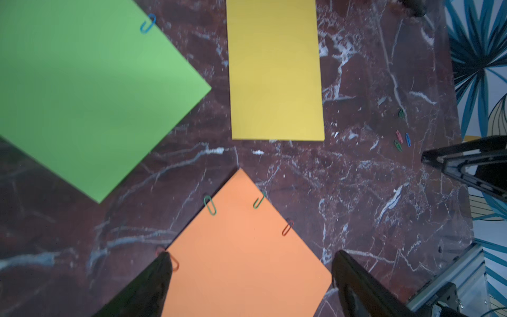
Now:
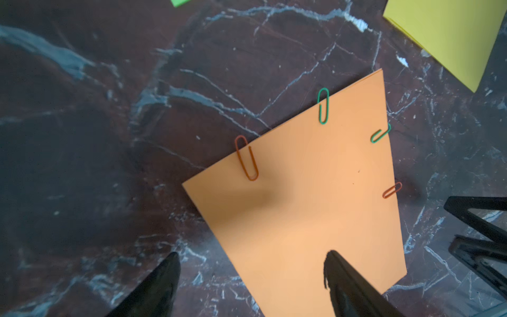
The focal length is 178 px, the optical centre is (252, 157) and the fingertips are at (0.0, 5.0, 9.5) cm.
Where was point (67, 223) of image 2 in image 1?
out of view
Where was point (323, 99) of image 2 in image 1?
[208, 201]
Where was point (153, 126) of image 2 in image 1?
[101, 268]
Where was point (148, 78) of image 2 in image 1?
[93, 244]
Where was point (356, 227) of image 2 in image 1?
[271, 265]
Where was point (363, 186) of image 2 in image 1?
[263, 236]
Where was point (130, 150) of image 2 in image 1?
[90, 289]
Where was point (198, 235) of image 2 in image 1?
out of view
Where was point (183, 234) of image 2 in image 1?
out of view
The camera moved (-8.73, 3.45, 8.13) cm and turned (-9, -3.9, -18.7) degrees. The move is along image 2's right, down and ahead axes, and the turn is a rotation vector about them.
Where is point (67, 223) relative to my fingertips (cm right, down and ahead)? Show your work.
Match in image 1: out of view, so can't triangulate
Estimated depth ≈ 8.5 cm
Right of the camera ≈ -8.9 cm
Down from the camera ≈ 3.0 cm
Offset = (right, down, depth) − fingertips = (-8.9, 3.0, 8.5) − (0.0, 5.0, 9.5) = (-8.9, -2.0, -1.0) cm
Is that point where the fingertips would close? no
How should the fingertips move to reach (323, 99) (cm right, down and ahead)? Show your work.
Match in image 1: (208, 201)
Lens distortion: small
Corrected for the turn = (208, 201) rotated by (9, 3.9, 18.7) degrees = (214, 158)
Shift in x = 214 − 323 = -109 px
Pixels from centre = 214 − 252 = -38 px
Depth = (focal length × move right − pixels from centre × move ahead) ÷ shift = (178 × (-8.73) − (-38) × 8.13) ÷ (-109) = (-1553.94 − (-308.94)) ÷ (-109) = -1245 ÷ (-109) = 11.4 cm
Right of the camera ≈ 4.5 cm
Down from the camera ≈ -3.5 cm
Offset = (right, down, depth) − fingertips = (4.5, -3.5, 11.4) − (0.0, 5.0, 9.5) = (4.5, -8.5, 1.9) cm
Is that point where the fingertips would close? no
